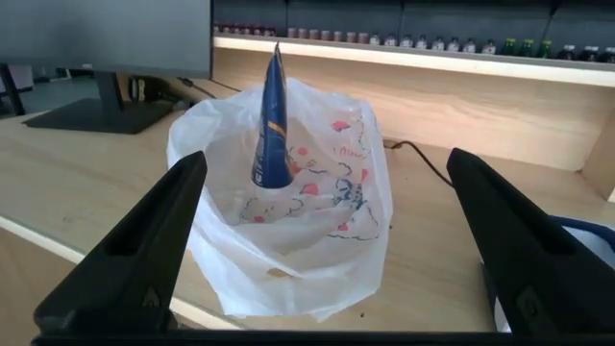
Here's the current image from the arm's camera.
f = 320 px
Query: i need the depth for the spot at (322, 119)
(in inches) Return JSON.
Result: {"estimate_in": 18.4}
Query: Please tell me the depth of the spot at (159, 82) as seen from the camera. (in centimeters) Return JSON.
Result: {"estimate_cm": 80.1}
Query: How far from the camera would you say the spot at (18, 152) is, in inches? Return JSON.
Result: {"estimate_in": 20.7}
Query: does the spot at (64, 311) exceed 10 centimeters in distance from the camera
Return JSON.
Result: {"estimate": false}
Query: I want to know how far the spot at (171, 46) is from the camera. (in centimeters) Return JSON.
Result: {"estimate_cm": 61.7}
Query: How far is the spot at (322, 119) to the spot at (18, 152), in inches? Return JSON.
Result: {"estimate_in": 19.9}
